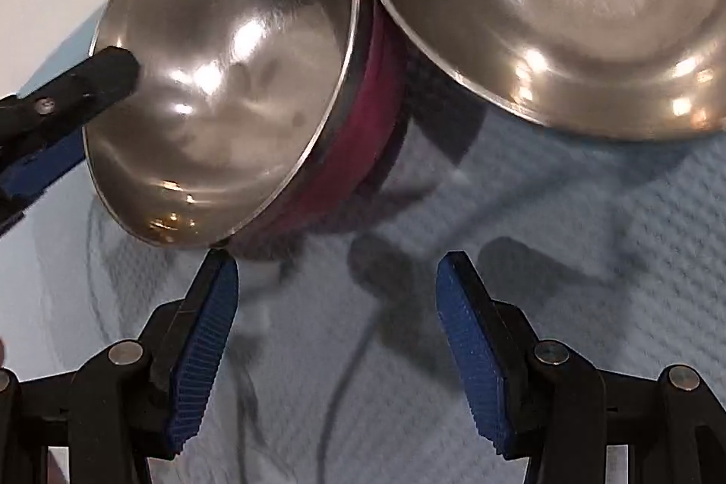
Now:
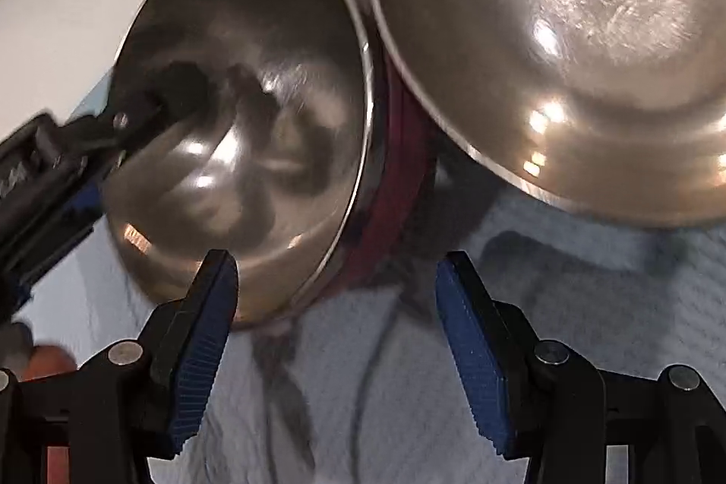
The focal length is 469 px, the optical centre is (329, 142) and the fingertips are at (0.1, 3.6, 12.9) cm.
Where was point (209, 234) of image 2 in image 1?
[185, 159]
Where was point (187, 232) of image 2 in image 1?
[163, 155]
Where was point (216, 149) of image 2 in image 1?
[198, 78]
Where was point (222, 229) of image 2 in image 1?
[198, 157]
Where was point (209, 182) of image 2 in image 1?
[189, 110]
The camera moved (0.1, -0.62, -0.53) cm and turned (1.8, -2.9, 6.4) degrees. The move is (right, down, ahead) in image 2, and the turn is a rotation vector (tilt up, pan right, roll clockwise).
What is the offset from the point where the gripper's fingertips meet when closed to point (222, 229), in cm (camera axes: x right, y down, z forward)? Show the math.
Match in image 1: (198, 157)
Lens distortion: too large to triangulate
Depth by eye: about 15.6 cm
Right of the camera: about -3.7 cm
Down from the camera: about 3.0 cm
From the fingertips = (right, down, depth) - fingertips = (-3.7, 3.0, 15.6) - (0.1, 3.6, 12.9) = (-3.8, -0.6, 2.7) cm
Would closing now pinch that exact spot? no
